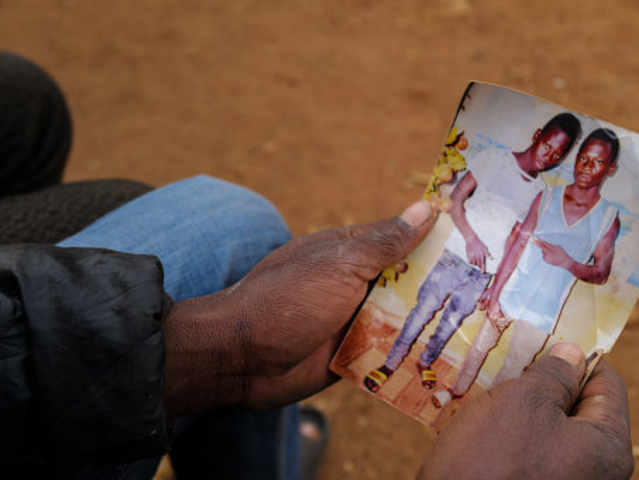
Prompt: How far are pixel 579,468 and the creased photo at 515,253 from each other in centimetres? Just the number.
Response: 13

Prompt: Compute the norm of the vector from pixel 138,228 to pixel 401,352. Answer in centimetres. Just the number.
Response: 16

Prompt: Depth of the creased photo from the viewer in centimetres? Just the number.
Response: 46

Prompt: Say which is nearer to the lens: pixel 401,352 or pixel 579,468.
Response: pixel 579,468

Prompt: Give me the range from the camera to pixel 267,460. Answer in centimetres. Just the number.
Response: 52

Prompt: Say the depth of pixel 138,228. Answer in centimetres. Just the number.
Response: 45

